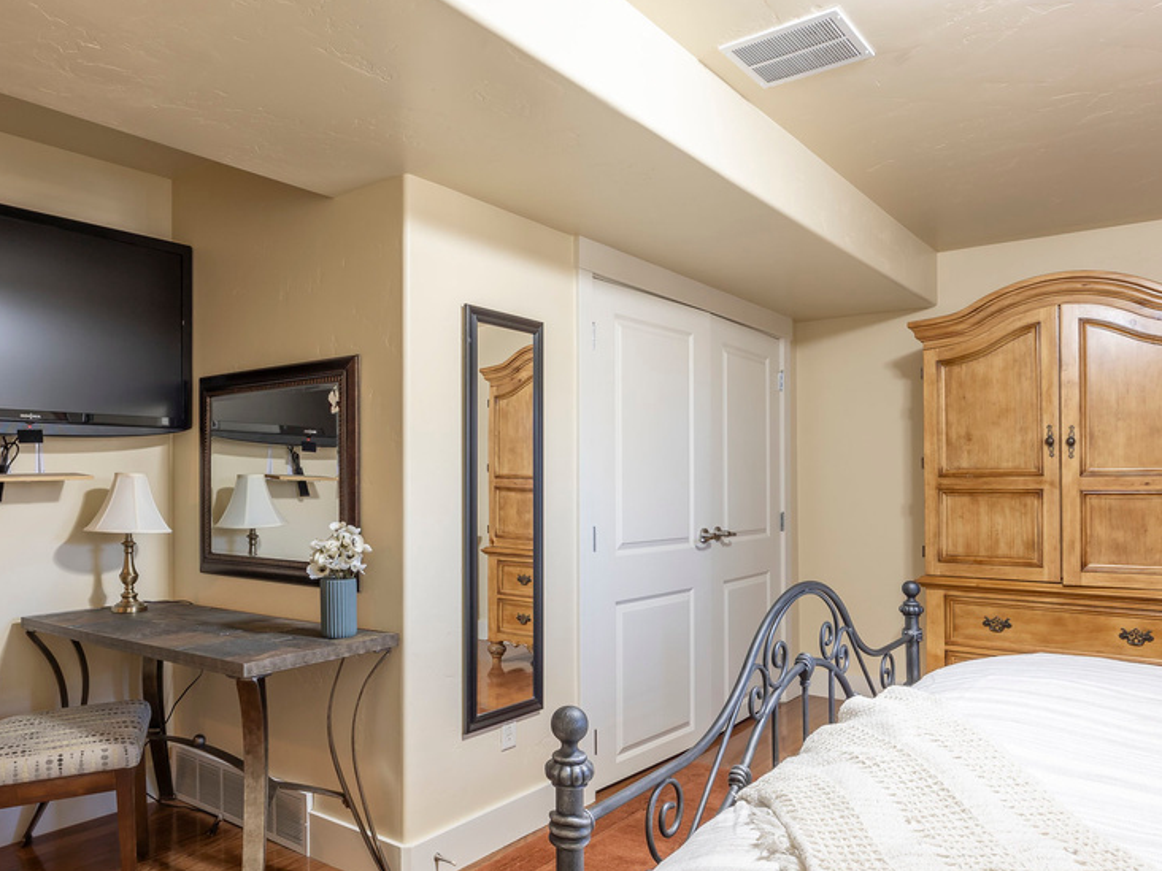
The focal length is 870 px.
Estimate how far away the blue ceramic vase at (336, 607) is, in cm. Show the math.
Endpoints: (338, 576), (339, 639)
Real span: about 17.8 cm
Span in the image = sqrt((339 - 338)^2 + (639 - 576)^2) = 63 px
Depth = focal length * real span / span in the image = 870 * 17.8 / 63 = 245.8 cm
